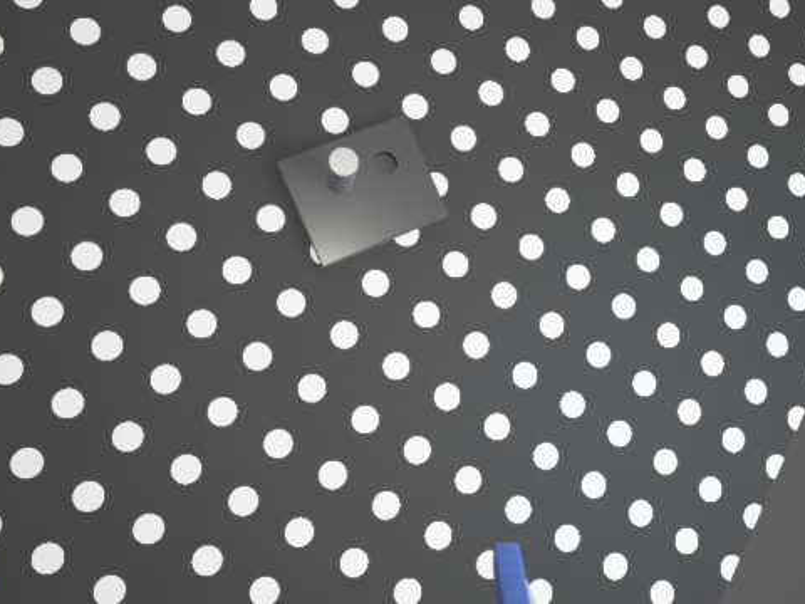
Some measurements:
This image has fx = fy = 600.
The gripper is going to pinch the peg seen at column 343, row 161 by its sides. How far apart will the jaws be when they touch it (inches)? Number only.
0.7
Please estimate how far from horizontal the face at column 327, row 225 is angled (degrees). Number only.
0
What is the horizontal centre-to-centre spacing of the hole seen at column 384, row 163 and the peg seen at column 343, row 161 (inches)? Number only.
1.4
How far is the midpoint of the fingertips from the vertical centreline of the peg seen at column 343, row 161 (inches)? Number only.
6.6
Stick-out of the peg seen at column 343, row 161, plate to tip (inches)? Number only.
1.7
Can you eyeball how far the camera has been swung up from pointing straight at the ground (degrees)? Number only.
11
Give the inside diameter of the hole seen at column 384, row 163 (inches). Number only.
0.7
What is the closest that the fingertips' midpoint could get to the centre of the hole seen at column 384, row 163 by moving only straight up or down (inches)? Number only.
7.5
